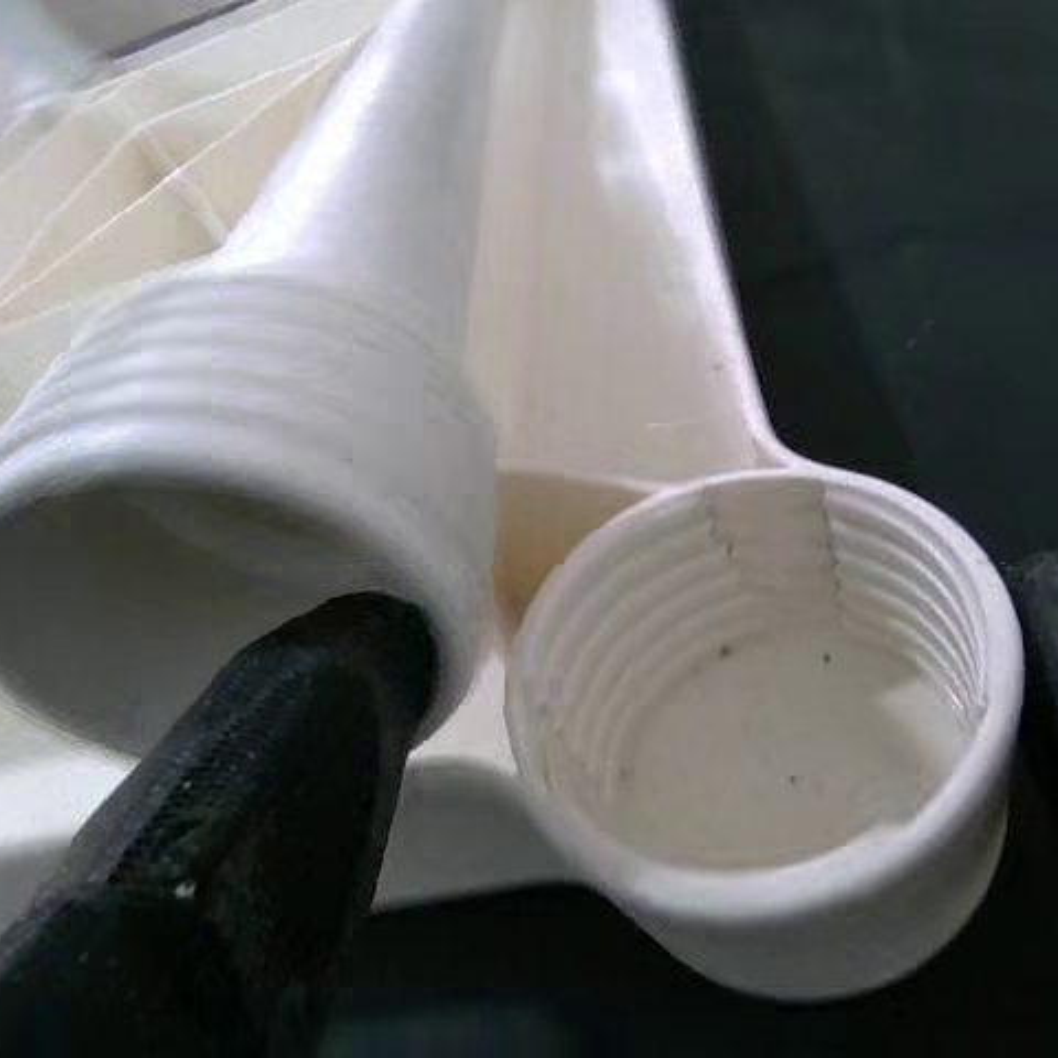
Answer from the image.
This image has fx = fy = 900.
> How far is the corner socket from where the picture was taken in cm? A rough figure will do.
12 cm.
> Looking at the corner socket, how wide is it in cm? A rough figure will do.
5 cm.
